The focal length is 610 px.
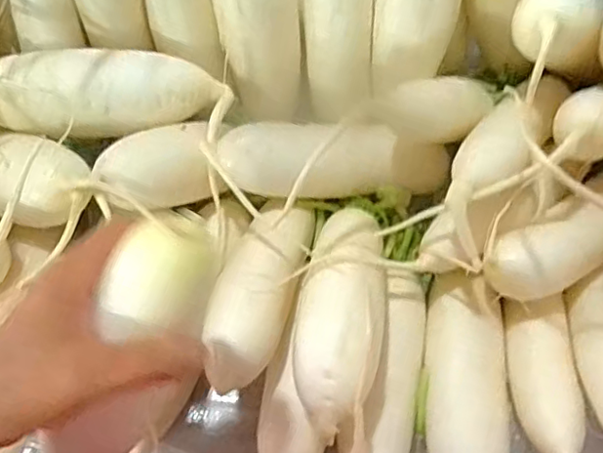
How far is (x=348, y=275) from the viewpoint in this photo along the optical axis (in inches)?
16.17

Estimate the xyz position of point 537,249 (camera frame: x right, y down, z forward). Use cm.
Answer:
(16.2, 1.6, 41.6)

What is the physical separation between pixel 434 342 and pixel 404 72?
215 mm

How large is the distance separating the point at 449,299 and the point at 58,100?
0.326 metres

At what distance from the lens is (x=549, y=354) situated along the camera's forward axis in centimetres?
43.6

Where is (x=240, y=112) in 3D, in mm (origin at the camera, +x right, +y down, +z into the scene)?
(-55, -103, 548)

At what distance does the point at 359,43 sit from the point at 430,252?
0.181 m

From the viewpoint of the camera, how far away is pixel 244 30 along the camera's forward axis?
47.2 cm

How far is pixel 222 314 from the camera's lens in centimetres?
41.2

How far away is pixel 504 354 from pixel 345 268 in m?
0.141

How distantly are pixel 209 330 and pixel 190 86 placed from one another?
0.639ft

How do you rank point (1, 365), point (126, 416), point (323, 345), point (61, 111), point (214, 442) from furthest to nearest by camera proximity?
point (214, 442) > point (61, 111) > point (323, 345) > point (126, 416) > point (1, 365)

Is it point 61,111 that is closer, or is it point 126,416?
point 126,416

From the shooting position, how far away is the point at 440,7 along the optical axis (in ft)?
1.514

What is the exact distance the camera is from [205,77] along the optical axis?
1.586 feet

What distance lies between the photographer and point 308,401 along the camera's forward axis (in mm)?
388

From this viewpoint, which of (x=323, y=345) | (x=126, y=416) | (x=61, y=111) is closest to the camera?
(x=126, y=416)

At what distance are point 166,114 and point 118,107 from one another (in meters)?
0.038

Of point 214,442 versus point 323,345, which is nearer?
point 323,345

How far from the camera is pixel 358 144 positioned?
487 mm

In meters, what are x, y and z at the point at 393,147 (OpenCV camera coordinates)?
(0.075, -0.064, 0.489)

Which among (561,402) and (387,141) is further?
(387,141)

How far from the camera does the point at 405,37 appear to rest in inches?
18.62
